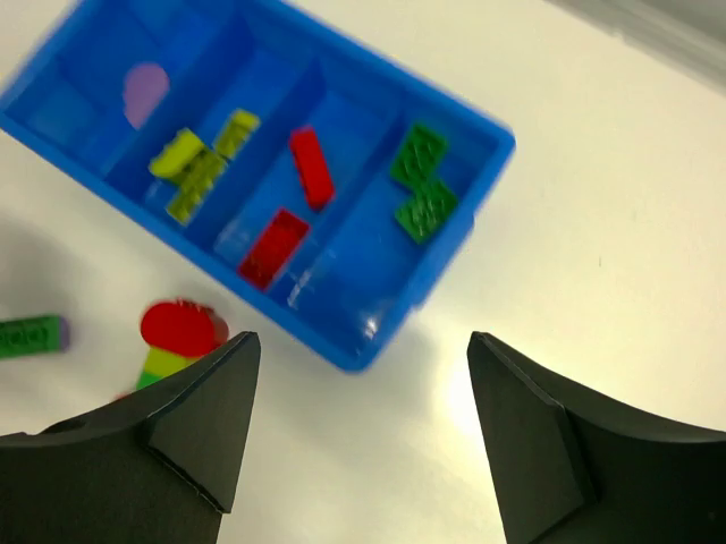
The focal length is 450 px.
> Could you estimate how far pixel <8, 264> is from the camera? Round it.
About 0.40 m
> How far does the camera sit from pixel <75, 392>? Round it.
About 0.38 m
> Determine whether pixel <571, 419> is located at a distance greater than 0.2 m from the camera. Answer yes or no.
No
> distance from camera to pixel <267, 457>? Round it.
About 0.36 m
